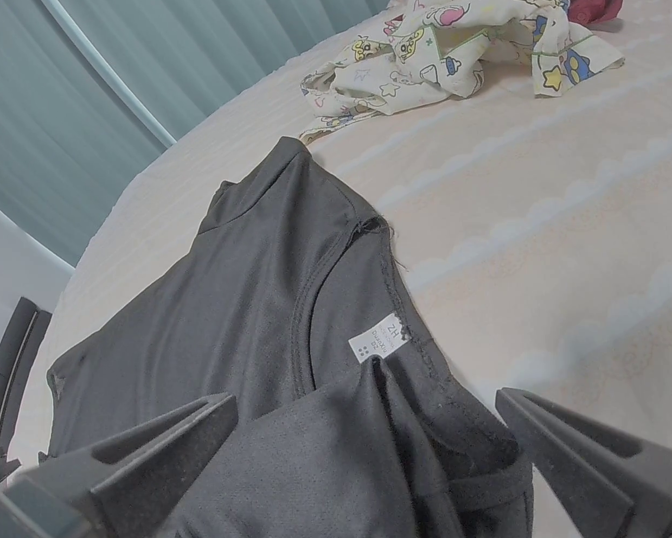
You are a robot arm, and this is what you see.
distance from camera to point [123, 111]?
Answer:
Somewhere near 122.4 centimetres.
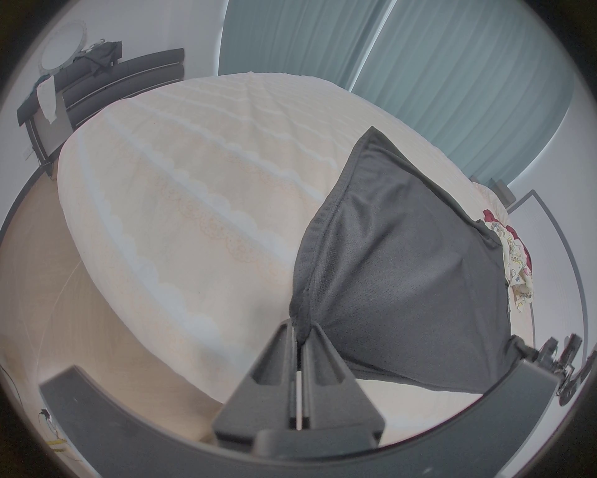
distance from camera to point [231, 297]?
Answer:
Somewhere near 9.8 centimetres.
